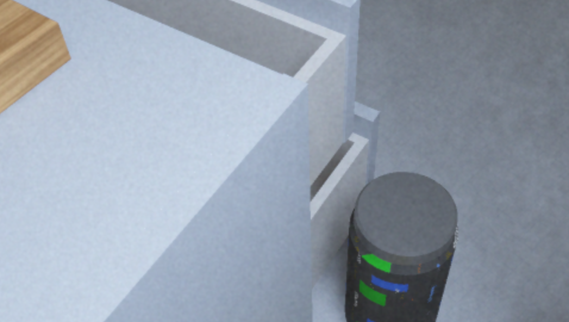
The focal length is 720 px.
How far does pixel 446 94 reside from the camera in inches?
28.88

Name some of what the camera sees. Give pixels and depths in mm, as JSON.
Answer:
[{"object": "jar", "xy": [399, 260], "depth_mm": 452}]

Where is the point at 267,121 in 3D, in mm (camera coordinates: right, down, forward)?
(-8, -18, 330)

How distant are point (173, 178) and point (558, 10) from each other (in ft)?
2.126

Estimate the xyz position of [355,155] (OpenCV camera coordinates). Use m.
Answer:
(0.054, -0.004, 0.542)

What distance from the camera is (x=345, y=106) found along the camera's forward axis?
0.469 m

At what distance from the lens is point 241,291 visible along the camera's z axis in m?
0.379

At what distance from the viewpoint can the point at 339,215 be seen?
0.565 meters

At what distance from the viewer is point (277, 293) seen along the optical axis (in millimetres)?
435

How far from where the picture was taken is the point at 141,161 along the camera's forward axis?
31.8 centimetres

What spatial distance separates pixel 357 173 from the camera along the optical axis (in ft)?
1.843

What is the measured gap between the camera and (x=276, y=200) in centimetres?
37.1
